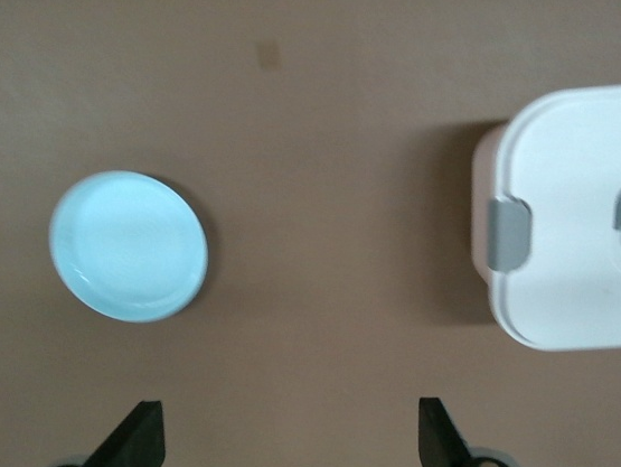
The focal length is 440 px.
Operator: Tell me how far into the scene the blue plate located at (129, 246) sits, measured from the camera. [cm] Leave out the unit.
Robot: 54.4
Operator: Tell me how far into the scene the box located at (580, 223) sits, measured from the camera. [cm] Leave out the unit.
Robot: 37.4
Operator: Tell me how far into the scene the surface at (416, 412) sits, measured from the camera. [cm] Leave out the unit.
Robot: 58.6
Operator: Tell me how far into the scene the surface at (492, 117) sits, measured from the camera. [cm] Leave out the unit.
Robot: 50.2
Operator: Tell me how far into the scene the surface at (369, 118) sits, measured from the camera. [cm] Leave out the unit.
Robot: 50.6
Operator: Tell me how far into the scene the surface at (511, 57) sits, measured from the camera. [cm] Leave out the unit.
Robot: 48.8
Operator: Estimate how far from the lens the surface at (288, 155) is. [cm] Leave out the unit.
Robot: 51.7
Operator: Identify whichever of the surface at (573, 274) and the surface at (218, 66) lies farther from the camera.
Robot: surface at (218, 66)
